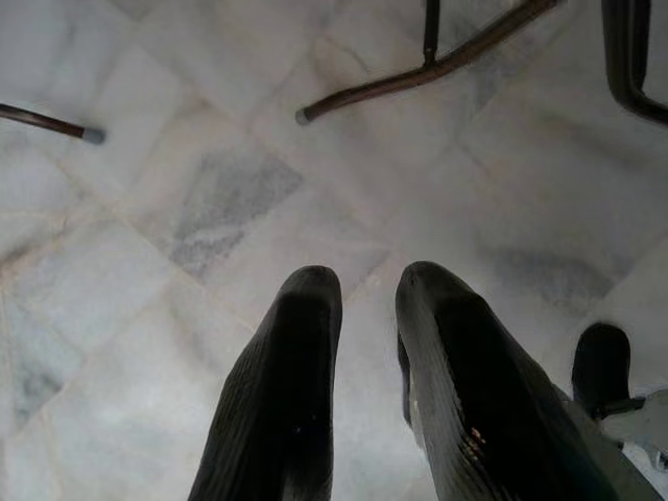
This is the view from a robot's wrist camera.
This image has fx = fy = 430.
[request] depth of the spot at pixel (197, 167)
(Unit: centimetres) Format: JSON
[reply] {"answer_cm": 73.4}
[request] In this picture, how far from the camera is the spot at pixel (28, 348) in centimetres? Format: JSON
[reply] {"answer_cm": 76.2}
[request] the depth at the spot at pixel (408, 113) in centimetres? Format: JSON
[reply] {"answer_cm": 68.3}
